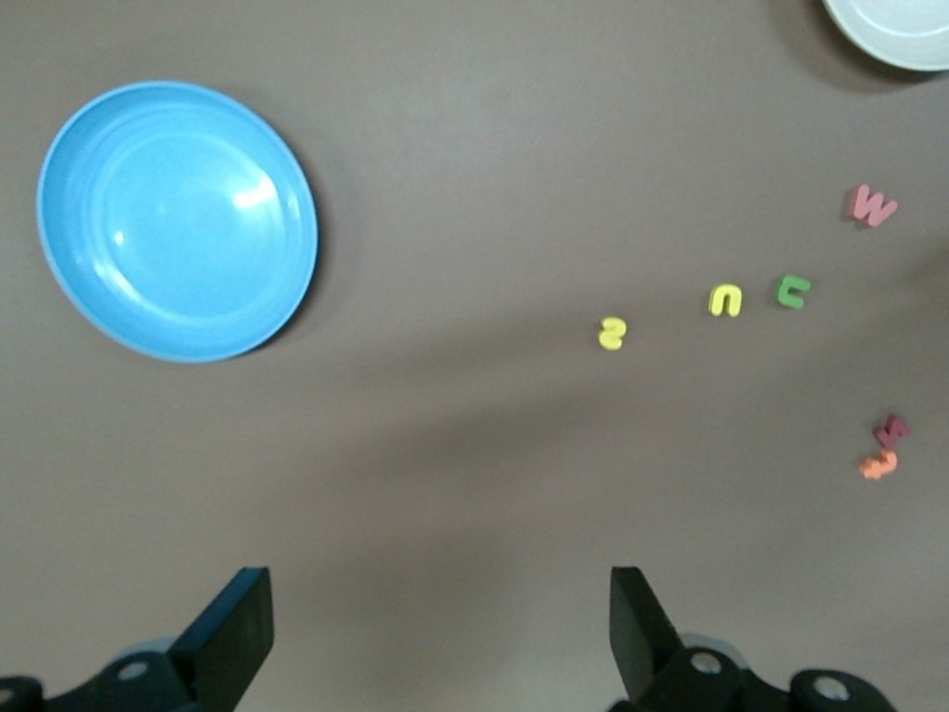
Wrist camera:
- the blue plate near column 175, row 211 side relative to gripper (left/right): Left.
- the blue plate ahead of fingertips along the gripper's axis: 275 millimetres.
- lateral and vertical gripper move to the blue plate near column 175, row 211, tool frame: Left: 216 millimetres; up: 151 millimetres.
